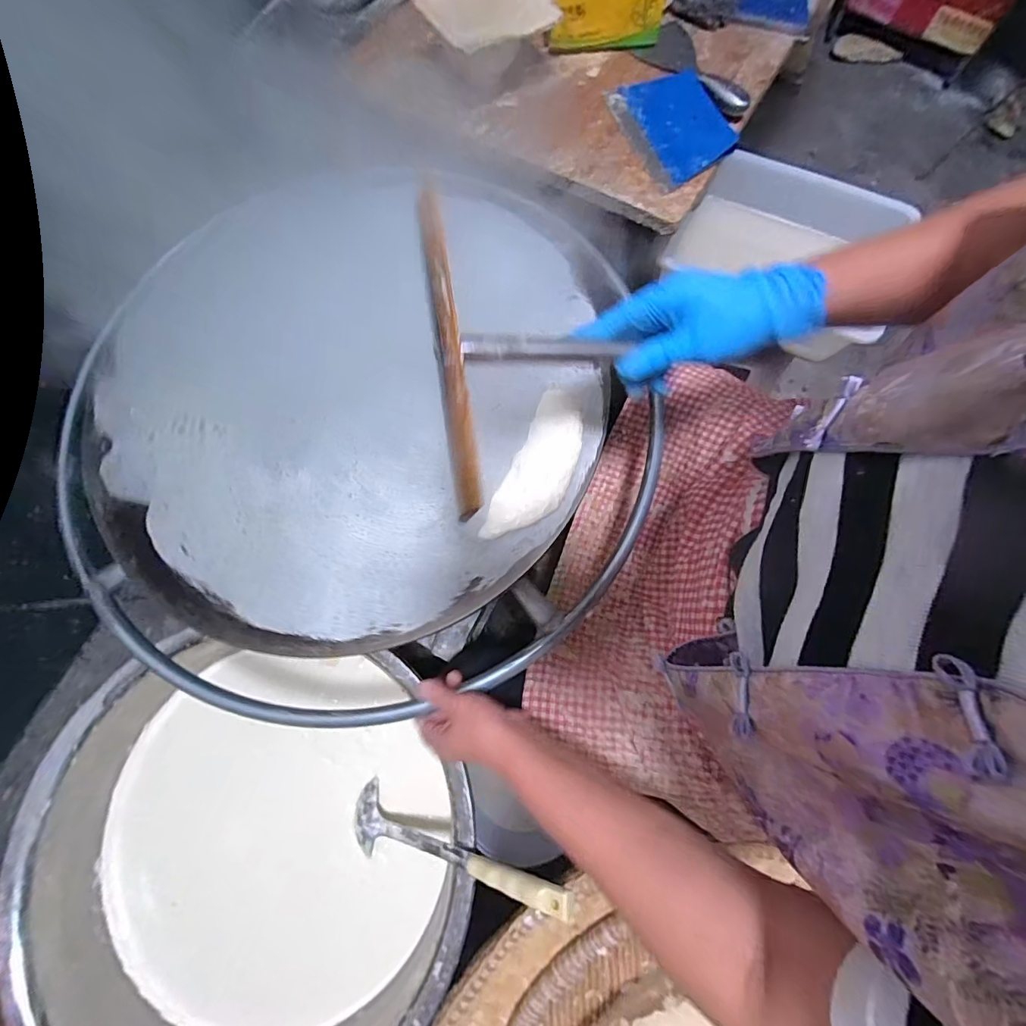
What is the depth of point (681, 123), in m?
0.596
